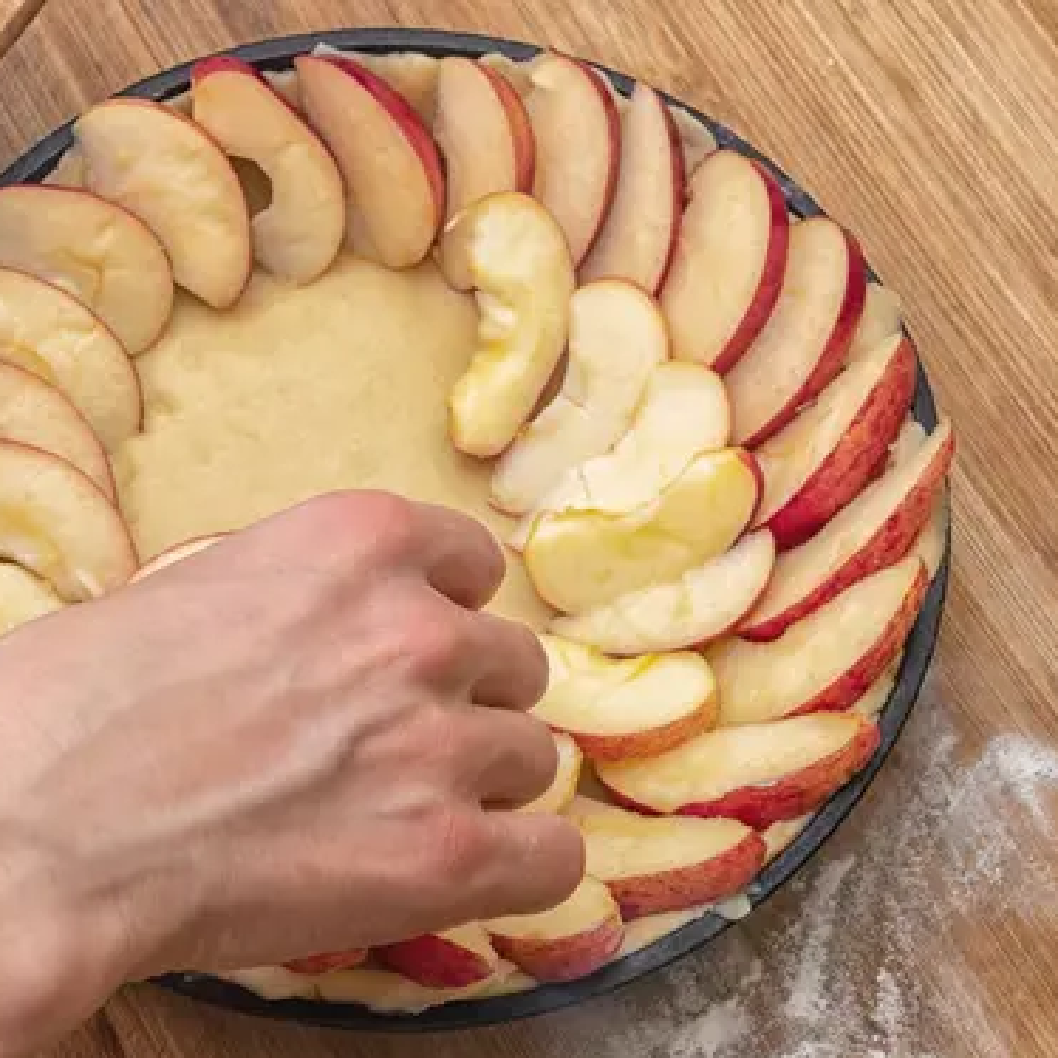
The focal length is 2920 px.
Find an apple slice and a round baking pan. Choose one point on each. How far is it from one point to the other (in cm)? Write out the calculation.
Apple slice: pixel (748, 770), depth: about 69.7 cm
Round baking pan: pixel (476, 1005), depth: about 68.5 cm
Gap in the image plane: about 8.5 cm
Depth gap = 69.7 - 68.5 = 1.2 cm
Total distance = sqrt(gap in the image plane^2 + depth gap^2) = sqrt(8.5^2 + 1.2^2) = 8.6 cm
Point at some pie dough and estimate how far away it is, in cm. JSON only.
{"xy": [298, 445], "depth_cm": 74.3}
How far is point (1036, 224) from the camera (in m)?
0.802
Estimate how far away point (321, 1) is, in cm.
81.5
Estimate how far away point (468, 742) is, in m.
0.583
